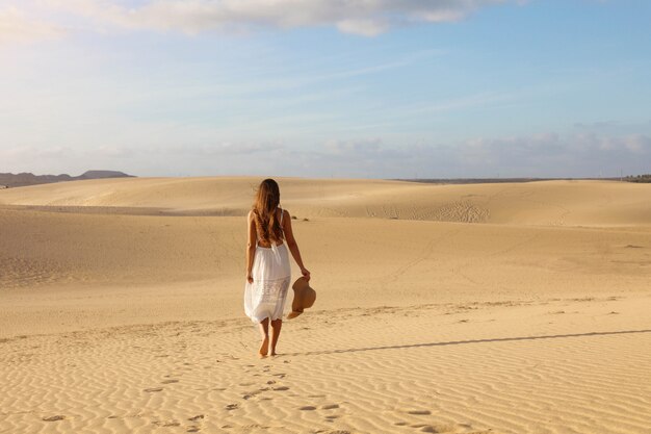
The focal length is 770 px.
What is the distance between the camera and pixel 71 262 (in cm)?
2352

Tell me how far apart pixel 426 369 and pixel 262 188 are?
2609mm

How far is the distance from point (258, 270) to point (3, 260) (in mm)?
16525

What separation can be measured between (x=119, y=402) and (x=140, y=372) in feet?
5.74

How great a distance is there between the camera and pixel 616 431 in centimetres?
511

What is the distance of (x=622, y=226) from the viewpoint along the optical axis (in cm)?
4047

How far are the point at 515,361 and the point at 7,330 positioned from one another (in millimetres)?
10064

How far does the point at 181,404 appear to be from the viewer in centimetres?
682

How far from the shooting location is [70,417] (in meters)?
6.65

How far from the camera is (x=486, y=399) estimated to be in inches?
246

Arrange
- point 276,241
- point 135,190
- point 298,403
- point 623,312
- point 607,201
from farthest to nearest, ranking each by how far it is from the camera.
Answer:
point 135,190 > point 607,201 > point 623,312 > point 276,241 > point 298,403

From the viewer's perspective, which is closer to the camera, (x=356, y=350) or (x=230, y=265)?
(x=356, y=350)

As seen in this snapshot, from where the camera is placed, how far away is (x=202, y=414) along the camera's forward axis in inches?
250

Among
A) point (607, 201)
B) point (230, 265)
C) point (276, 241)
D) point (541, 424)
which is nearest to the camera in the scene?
point (541, 424)

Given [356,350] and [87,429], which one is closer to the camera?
[87,429]

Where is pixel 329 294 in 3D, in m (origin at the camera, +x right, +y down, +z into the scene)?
(0.09, 1.88, 18.86)

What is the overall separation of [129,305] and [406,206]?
37.0 metres

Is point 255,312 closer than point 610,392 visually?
No

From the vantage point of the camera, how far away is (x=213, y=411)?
644 cm

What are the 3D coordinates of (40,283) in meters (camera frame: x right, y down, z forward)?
(-7.71, 1.80, 20.81)

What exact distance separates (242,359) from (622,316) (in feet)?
20.5

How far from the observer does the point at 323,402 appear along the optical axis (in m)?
6.53

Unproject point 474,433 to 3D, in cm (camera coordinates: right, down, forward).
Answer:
(102, 147, 525)
